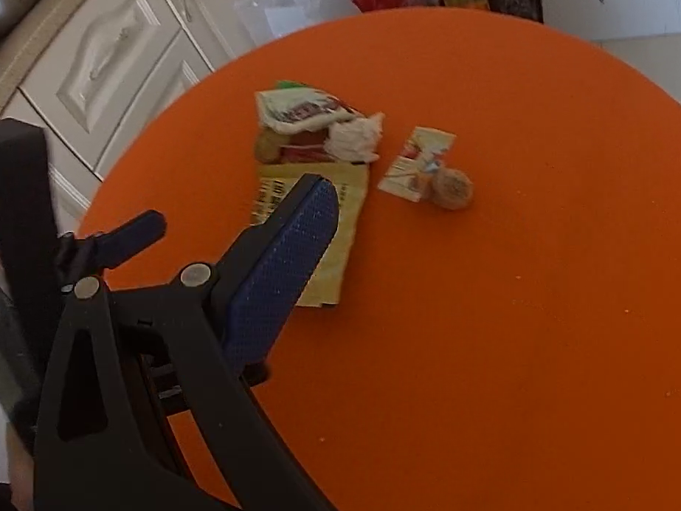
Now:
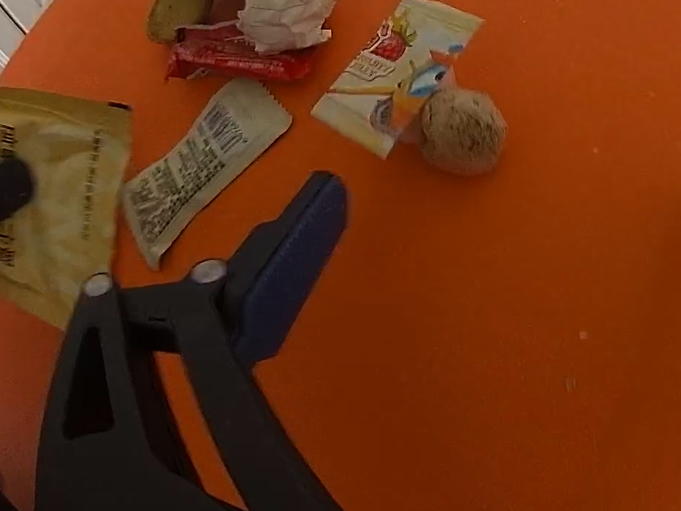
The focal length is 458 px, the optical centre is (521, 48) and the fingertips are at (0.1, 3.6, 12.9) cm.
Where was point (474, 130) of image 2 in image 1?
[456, 185]
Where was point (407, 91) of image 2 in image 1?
[423, 172]
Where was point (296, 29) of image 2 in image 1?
[360, 153]
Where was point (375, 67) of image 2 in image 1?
[406, 163]
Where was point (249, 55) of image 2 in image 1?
[331, 163]
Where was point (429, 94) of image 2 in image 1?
[434, 172]
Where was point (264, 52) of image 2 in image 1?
[341, 162]
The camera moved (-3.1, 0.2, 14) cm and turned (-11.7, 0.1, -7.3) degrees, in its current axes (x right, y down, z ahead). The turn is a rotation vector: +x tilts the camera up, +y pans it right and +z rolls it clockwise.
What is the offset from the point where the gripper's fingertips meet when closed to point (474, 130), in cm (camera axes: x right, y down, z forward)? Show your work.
In image 1: (456, 185)
Lens distortion: too large to triangulate
Depth ≈ 10.6 cm
Right of the camera = (x − centre x) × depth / focal length = (474 − 521) × 10.6 / 458 = -1.1 cm
Down from the camera = (y − centre y) × depth / focal length = (130 − 48) × 10.6 / 458 = 1.9 cm
Offset = (right, down, depth) − fingertips = (-1.1, 1.9, 10.6) − (0.1, 3.6, 12.9) = (-1.2, -1.7, -2.3) cm
If I closed now, would that point be between the fingertips? no
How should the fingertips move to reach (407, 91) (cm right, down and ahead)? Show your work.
In image 1: (423, 172)
Lens distortion: too large to triangulate
Depth ≈ 11.1 cm
Right of the camera = (x − centre x) × depth / focal length = (407 − 521) × 11.1 / 458 = -2.8 cm
Down from the camera = (y − centre y) × depth / focal length = (91 − 48) × 11.1 / 458 = 1.0 cm
Offset = (right, down, depth) − fingertips = (-2.8, 1.0, 11.1) − (0.1, 3.6, 12.9) = (-2.9, -2.6, -1.8) cm
If I closed now, would that point be between the fingertips? no
